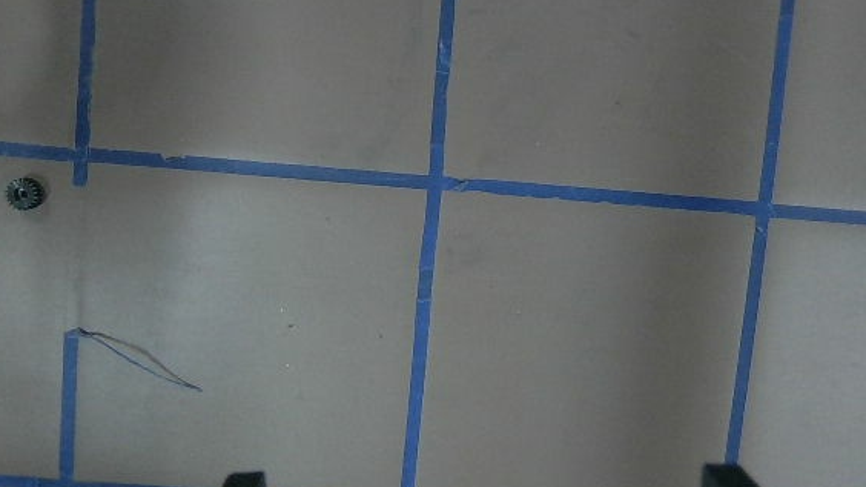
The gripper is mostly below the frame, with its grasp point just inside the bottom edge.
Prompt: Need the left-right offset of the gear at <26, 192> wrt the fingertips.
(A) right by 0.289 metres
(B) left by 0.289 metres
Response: B

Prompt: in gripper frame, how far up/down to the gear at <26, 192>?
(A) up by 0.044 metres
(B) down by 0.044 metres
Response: A

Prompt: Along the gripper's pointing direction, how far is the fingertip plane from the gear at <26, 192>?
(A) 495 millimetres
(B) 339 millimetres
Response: B

